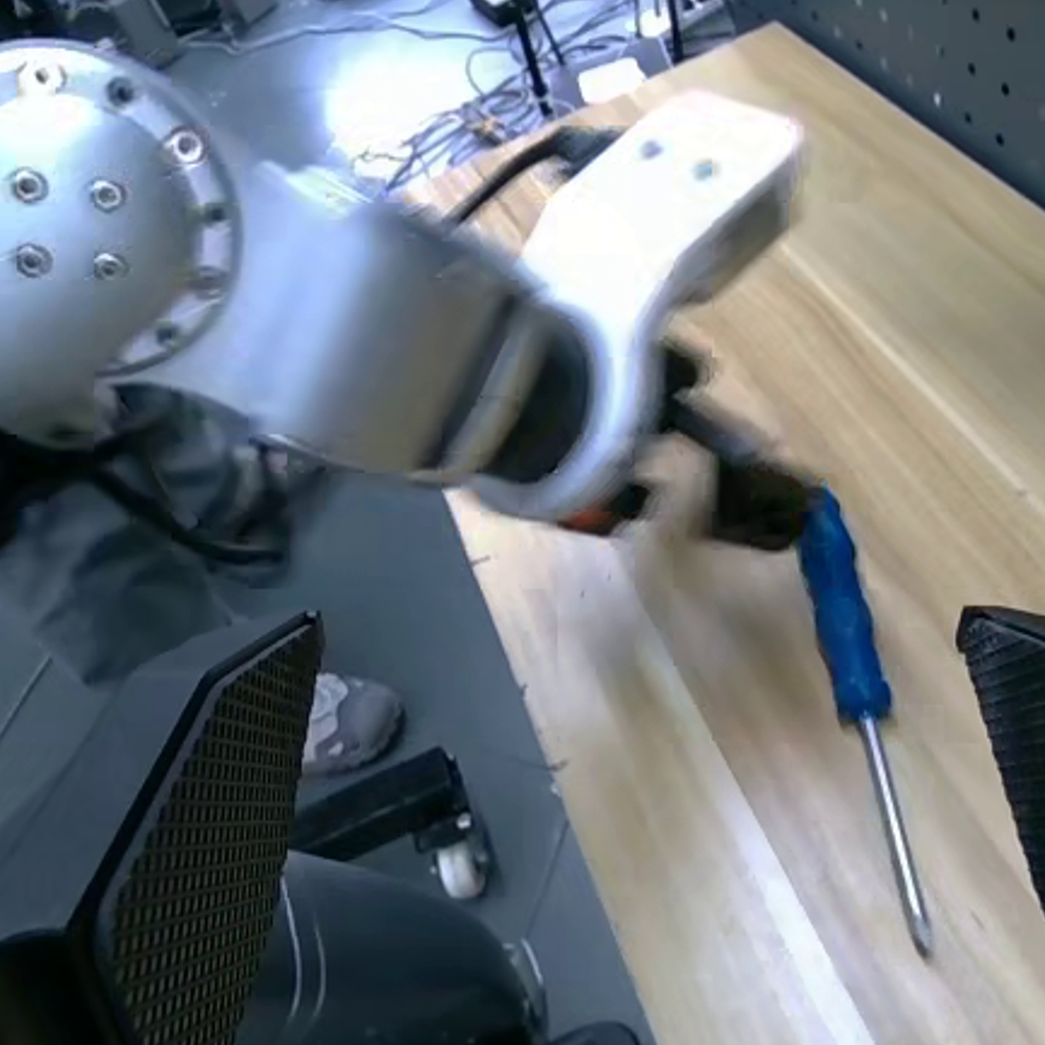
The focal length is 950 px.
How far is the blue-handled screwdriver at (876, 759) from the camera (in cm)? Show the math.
Actual span ~ 14.0 cm
Opposite edges: (813, 497), (924, 954)
Span in pixels = sqrt((924 - 813)**2 + (954 - 497)**2) = 470 px
Distance from the camera = focal length * actual span / span in pixels = 950 * 14.0 / 470 = 28.3 cm
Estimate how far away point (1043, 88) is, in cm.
40.4
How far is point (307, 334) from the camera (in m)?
0.185
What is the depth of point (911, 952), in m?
0.246
